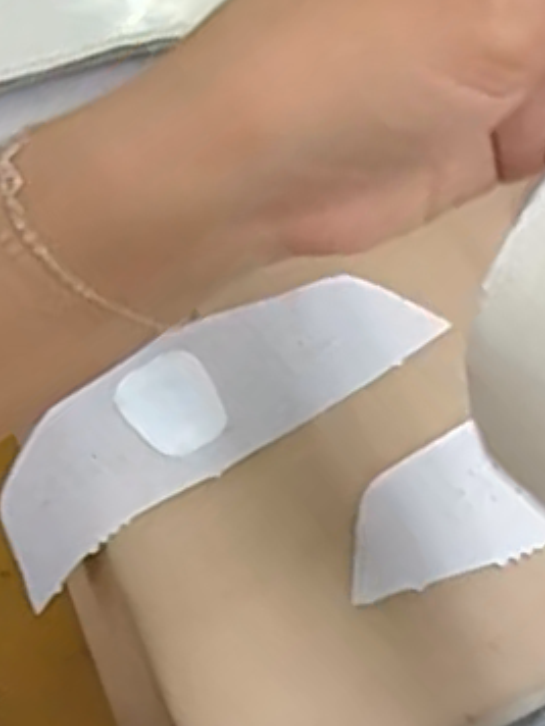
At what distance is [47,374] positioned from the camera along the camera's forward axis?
0.277 meters

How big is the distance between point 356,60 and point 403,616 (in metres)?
0.239

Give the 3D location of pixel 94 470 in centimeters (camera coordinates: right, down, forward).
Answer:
(-6.3, 3.8, 42.7)

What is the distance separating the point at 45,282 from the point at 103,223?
0.023 meters

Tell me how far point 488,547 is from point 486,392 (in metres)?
0.168

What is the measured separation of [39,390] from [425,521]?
0.578ft

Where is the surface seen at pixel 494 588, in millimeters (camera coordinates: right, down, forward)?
(77, 78, 404)

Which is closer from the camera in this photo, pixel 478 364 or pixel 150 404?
pixel 478 364

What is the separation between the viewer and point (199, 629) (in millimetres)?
398

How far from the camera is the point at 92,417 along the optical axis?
43.0cm

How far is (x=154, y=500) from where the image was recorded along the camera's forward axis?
419mm

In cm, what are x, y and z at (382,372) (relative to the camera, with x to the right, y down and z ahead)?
(4.1, 0.3, 43.8)

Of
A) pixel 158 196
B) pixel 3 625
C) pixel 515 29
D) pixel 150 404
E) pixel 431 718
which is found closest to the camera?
pixel 515 29

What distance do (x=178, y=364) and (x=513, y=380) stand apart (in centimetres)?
20.9

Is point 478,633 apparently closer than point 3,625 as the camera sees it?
Yes

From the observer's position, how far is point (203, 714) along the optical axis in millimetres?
389

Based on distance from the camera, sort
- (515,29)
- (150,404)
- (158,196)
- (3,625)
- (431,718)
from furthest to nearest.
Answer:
(3,625) > (150,404) > (431,718) > (158,196) > (515,29)

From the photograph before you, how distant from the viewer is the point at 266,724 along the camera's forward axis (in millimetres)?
389

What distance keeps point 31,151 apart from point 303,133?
6.1 cm

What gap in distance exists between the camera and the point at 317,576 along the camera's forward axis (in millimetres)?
406

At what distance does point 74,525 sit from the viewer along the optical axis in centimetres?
42.9

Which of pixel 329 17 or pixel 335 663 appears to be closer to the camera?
pixel 329 17

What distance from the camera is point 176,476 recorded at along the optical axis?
42.1 cm
